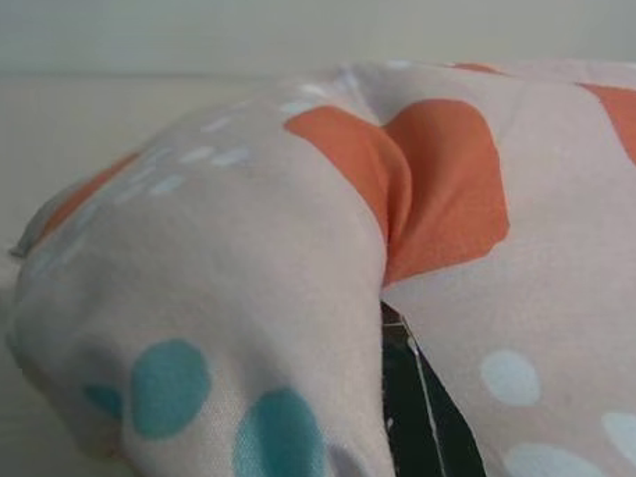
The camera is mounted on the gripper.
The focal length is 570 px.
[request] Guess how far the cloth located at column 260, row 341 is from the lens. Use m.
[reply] 0.068
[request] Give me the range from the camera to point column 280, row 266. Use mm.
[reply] 77
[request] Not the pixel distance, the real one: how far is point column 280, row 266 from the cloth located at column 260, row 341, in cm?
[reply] 1.3
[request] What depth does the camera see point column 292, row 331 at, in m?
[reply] 0.069
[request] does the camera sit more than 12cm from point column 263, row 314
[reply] No.
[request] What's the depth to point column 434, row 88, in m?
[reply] 0.130
